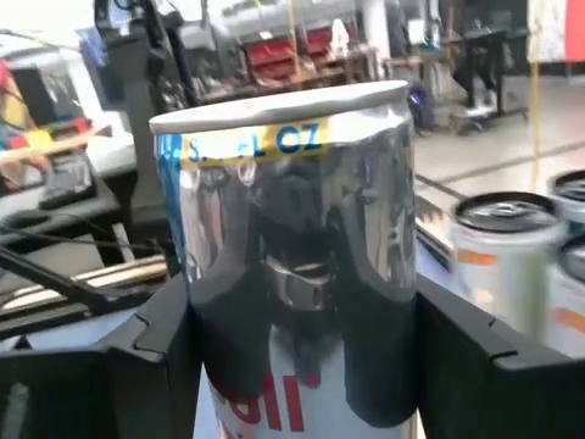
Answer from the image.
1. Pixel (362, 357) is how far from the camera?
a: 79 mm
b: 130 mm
a
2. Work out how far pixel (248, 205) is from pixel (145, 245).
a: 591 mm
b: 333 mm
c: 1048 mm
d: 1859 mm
a
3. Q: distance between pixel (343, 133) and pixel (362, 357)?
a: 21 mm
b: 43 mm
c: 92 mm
b
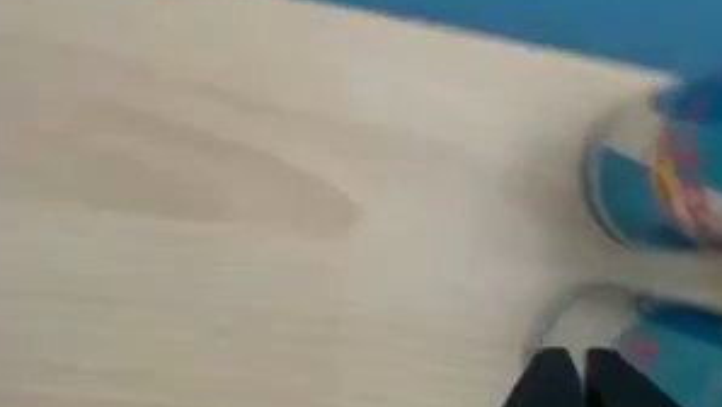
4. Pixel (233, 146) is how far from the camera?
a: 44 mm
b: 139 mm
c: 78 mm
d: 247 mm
d
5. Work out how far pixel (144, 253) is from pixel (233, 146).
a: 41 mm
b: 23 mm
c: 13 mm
a
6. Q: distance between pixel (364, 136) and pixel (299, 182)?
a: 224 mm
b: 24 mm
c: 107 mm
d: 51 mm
b
